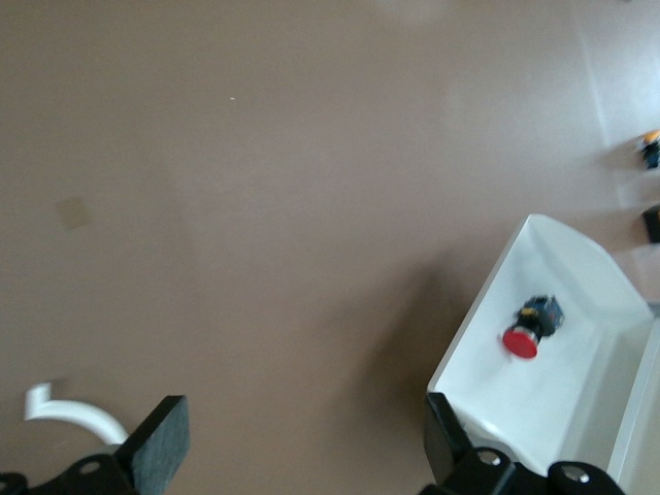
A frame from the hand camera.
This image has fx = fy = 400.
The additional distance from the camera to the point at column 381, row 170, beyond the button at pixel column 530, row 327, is 4.7 inches.
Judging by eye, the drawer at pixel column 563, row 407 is 18.8 inches from the camera.
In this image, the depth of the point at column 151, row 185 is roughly 16.9 inches.
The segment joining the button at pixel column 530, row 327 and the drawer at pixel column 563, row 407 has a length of 4.9 inches.
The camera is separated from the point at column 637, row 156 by 34.1 inches.
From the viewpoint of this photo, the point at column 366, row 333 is 21.2 inches away.
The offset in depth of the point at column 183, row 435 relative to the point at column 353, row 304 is -15.2 inches.
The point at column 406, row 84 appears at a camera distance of 23.3 inches.
